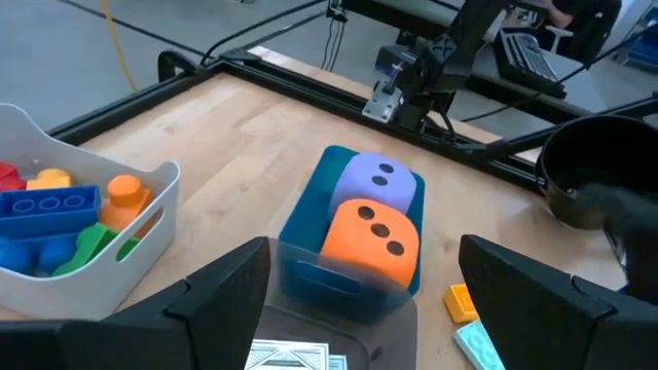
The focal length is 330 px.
Does the distance from the fingertips to the orange die @ (371, 242), in a straight line, come to more than 14 cm?

yes

In terms of the image's left and right, which way does the orange die @ (371, 242) go to reach the studded blue plastic brick @ (48, 211)?

left

Imagine someone sliding the studded blue plastic brick @ (48, 211) over to the purple die @ (377, 180). Right or left, in the image?

right

Assuming the purple die @ (377, 180) stays put, should the orange die @ (371, 242) be carried down or up in the picture to reach it?

up

